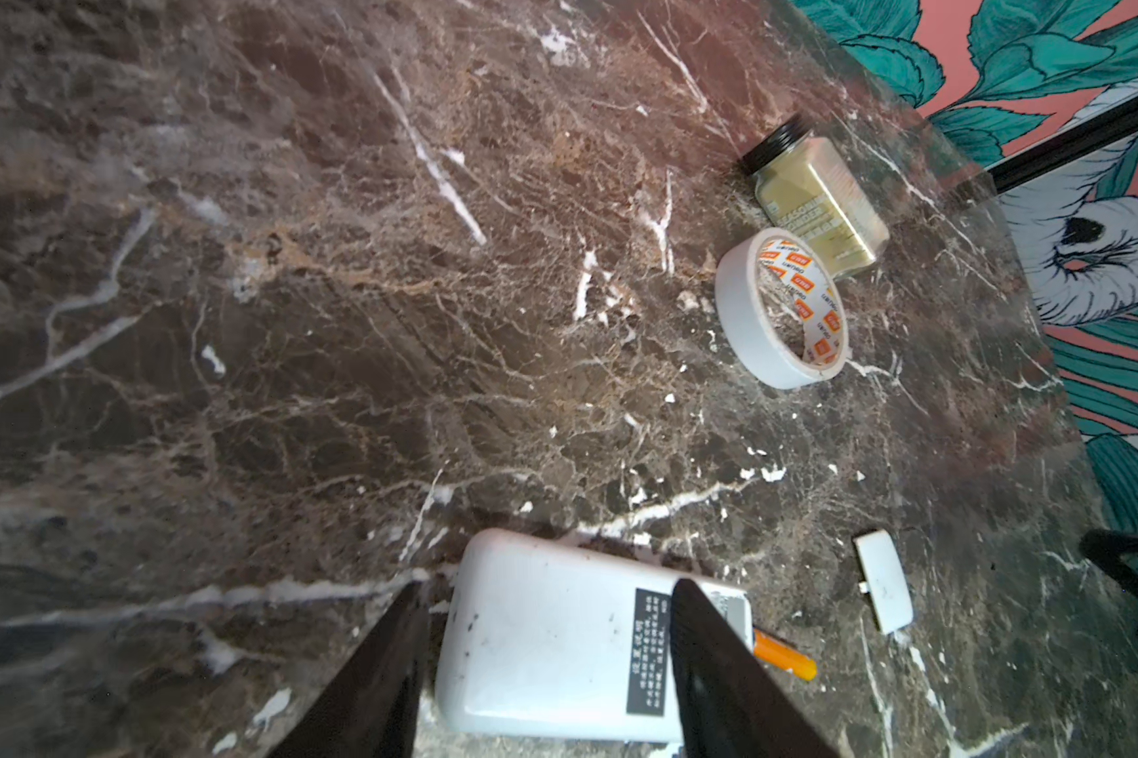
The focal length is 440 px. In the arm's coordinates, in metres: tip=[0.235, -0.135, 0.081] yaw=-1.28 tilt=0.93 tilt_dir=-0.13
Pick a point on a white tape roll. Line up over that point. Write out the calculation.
White tape roll: pixel (792, 368)
Spot straight below the gripper: (448, 578)
Gap right in the image: about 0.184 m
Gap up in the image: about 0.090 m
Image right, in the arm's axes = (cos(yaw), sin(yaw)) = (cos(-1.28), sin(-1.28)) = (0.287, -0.958)
Image up, in the arm's axes = (-sin(yaw), cos(yaw)) = (0.958, 0.287)
Move = gap right * image right + gap up * image up = 0.184 * (0.287, -0.958) + 0.090 * (0.958, 0.287) = (0.139, -0.150) m
Goal = tip + move = (0.235, -0.135) + (0.139, -0.150) = (0.374, -0.285) m
Distance to move = sqrt(0.139^2 + (-0.150)^2) = 0.205 m
Lined up before the move (within 0.02 m)? 0.205 >= 0.02, so no
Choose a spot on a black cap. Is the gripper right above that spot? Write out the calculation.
Black cap: pixel (792, 130)
Spot straight below the gripper: (448, 578)
Gap right in the image: about 0.204 m
Gap up in the image: about 0.242 m
Image right, in the arm's axes = (cos(yaw), sin(yaw)) = (cos(-1.28), sin(-1.28)) = (0.287, -0.958)
Image up, in the arm's axes = (-sin(yaw), cos(yaw)) = (0.958, 0.287)
Move = gap right * image right + gap up * image up = 0.204 * (0.287, -0.958) + 0.242 * (0.958, 0.287) = (0.290, -0.126) m
Goal = tip + move = (0.235, -0.135) + (0.290, -0.126) = (0.525, -0.261) m
Distance to move = sqrt(0.290^2 + (-0.126)^2) = 0.316 m
Lined up (within 0.02 m)? 0.316 >= 0.02, so no
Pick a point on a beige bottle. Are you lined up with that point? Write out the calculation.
Beige bottle: pixel (810, 193)
Spot straight below the gripper: (448, 578)
Gap right in the image: about 0.219 m
Gap up in the image: about 0.205 m
Image right, in the arm's axes = (cos(yaw), sin(yaw)) = (cos(-1.28), sin(-1.28)) = (0.287, -0.958)
Image up, in the arm's axes = (-sin(yaw), cos(yaw)) = (0.958, 0.287)
Move = gap right * image right + gap up * image up = 0.219 * (0.287, -0.958) + 0.205 * (0.958, 0.287) = (0.259, -0.151) m
Goal = tip + move = (0.235, -0.135) + (0.259, -0.151) = (0.494, -0.286) m
Distance to move = sqrt(0.259^2 + (-0.151)^2) = 0.300 m
Lined up (within 0.02 m)? 0.300 >= 0.02, so no
